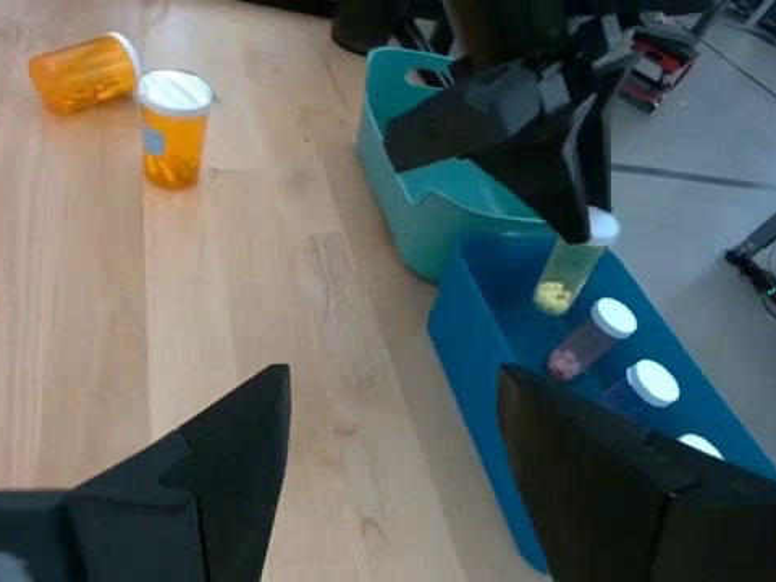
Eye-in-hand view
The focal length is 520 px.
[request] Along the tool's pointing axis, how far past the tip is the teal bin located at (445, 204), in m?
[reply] The teal bin located at (445, 204) is 0.215 metres ahead.
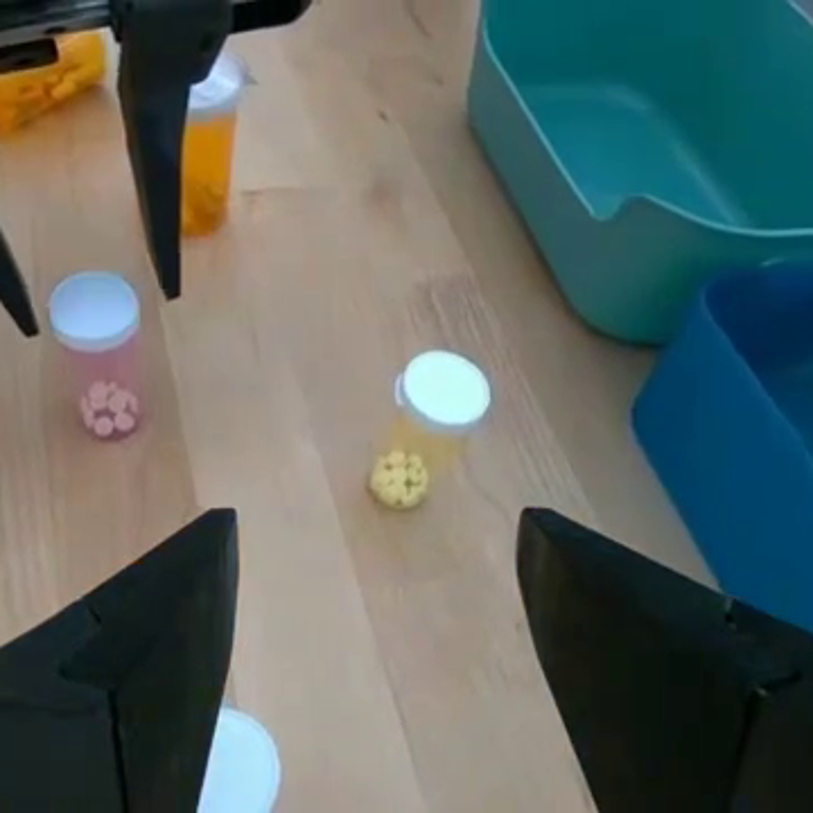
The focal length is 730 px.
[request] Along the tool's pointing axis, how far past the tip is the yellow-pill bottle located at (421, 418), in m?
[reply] The yellow-pill bottle located at (421, 418) is 0.098 metres ahead.
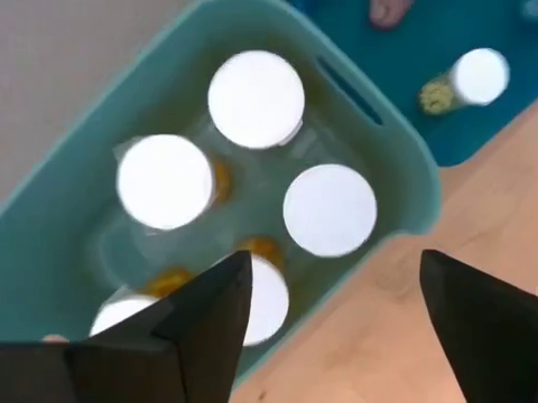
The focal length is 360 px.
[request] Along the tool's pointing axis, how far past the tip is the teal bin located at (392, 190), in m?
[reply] The teal bin located at (392, 190) is 0.098 metres ahead.
